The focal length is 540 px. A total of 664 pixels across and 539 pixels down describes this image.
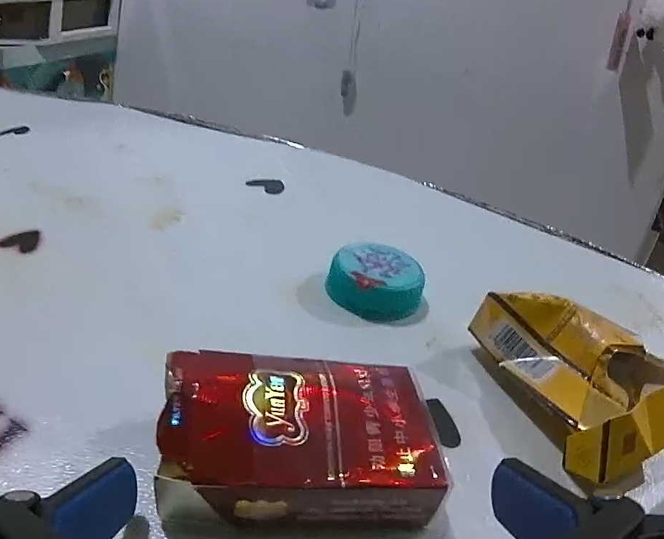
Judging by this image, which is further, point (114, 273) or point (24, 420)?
point (114, 273)

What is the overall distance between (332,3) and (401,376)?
2.860 feet

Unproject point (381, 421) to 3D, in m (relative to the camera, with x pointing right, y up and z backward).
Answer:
(0.016, -0.048, -0.164)

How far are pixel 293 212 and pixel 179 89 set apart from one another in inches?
33.90

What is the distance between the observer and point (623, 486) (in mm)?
186

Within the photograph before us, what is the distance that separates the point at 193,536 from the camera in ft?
0.470

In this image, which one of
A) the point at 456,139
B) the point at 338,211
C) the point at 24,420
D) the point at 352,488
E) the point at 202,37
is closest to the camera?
the point at 352,488

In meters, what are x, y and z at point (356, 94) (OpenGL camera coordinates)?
(0.046, 0.321, -0.944)

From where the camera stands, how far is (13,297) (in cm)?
22.5

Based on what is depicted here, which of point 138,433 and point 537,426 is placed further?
point 537,426

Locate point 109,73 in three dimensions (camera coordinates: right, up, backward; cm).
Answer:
(-49.9, 46.1, -109.9)

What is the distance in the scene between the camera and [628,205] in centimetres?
83.1

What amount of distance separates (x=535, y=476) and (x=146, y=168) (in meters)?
0.338

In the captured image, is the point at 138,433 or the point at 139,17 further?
the point at 139,17

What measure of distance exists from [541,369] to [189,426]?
0.148 metres

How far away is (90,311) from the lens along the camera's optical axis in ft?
0.743

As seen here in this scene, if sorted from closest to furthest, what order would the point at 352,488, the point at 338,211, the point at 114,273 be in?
the point at 352,488
the point at 114,273
the point at 338,211

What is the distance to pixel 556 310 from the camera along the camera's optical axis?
8.87 inches

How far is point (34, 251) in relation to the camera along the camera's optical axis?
261 mm

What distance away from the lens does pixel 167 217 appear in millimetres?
315

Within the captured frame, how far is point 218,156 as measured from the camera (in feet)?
1.353

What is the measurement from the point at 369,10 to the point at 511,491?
902mm

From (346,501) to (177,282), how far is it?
151mm
